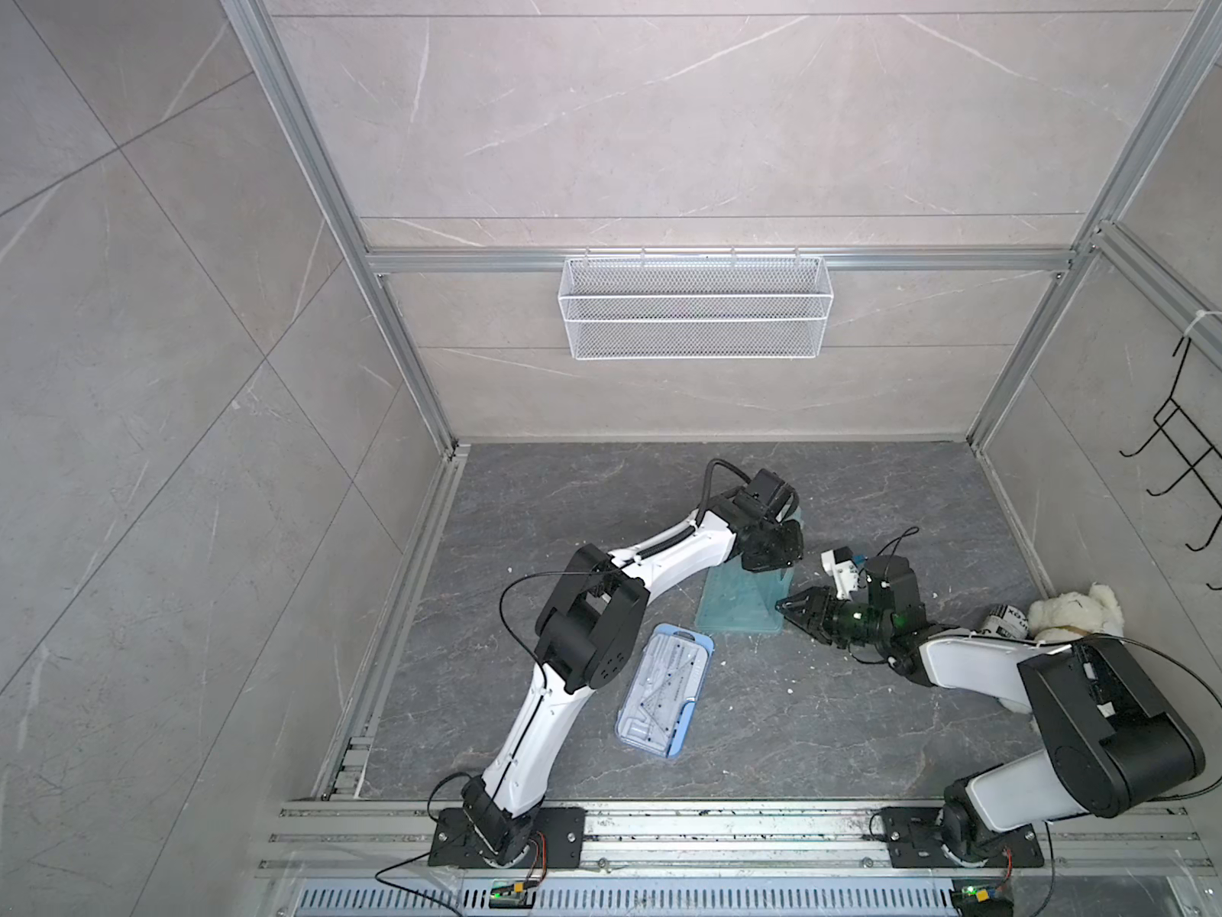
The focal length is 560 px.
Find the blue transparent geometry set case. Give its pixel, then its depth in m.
(655, 712), 0.843 m
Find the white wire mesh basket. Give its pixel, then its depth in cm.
(774, 315), 90.1 cm
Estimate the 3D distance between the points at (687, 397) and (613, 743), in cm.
68.6
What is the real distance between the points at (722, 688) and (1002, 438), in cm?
85.4
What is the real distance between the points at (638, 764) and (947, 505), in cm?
76.9
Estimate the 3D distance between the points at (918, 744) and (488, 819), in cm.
60.7
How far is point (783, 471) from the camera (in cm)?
117.4
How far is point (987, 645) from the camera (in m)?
0.585
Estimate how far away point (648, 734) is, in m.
0.818
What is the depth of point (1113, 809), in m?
0.433
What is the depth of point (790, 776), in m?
0.803
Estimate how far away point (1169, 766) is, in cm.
44.4
